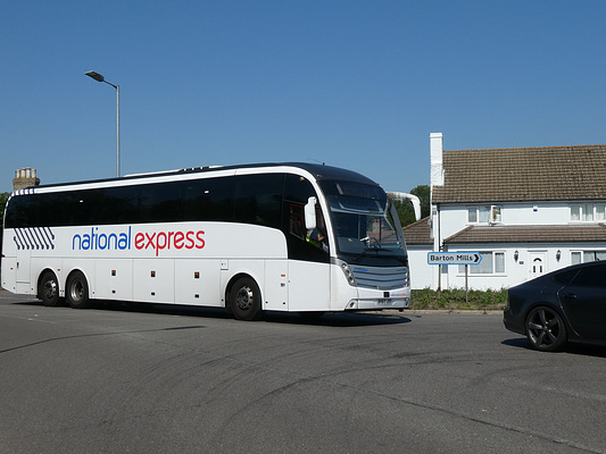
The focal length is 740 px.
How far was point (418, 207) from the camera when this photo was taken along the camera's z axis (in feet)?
60.6

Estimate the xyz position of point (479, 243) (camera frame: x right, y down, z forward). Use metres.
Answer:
(10.06, 0.94, 42.39)

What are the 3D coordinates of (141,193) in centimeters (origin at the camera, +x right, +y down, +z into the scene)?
(-442, -92, 2030)

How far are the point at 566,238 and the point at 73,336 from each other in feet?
109

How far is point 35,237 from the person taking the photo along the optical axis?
23141 millimetres

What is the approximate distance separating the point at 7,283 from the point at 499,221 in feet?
95.6

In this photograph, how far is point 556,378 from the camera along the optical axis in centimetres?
888

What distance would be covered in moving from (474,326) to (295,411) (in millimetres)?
9639

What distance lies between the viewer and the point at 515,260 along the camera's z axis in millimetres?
41973

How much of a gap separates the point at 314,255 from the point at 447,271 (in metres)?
28.1

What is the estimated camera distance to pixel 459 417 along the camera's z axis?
6.86 m

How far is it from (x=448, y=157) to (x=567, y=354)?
125ft

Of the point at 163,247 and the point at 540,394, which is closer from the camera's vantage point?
the point at 540,394

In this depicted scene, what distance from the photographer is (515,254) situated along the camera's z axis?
137 ft

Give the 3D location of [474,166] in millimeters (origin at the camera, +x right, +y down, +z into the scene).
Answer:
(10926, -3867, 47365)

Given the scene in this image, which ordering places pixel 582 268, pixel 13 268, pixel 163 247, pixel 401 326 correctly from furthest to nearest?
pixel 13 268 → pixel 163 247 → pixel 401 326 → pixel 582 268

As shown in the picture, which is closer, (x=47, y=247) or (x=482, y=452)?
(x=482, y=452)

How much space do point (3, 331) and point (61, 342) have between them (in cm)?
270

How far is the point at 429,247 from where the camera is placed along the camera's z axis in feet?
162

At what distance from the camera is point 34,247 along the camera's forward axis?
23.2m

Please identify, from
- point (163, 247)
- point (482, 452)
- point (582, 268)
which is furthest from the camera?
point (163, 247)

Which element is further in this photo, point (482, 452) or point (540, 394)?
point (540, 394)

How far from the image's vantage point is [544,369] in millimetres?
9576
